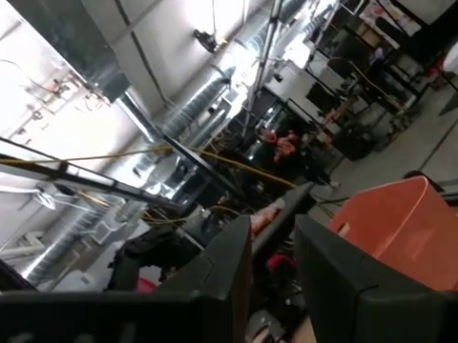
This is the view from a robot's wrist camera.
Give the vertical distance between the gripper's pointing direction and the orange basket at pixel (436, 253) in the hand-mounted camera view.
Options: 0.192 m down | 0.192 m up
0.192 m down
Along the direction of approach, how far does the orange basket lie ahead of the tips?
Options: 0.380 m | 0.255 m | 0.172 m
0.255 m
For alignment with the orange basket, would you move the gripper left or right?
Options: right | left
right
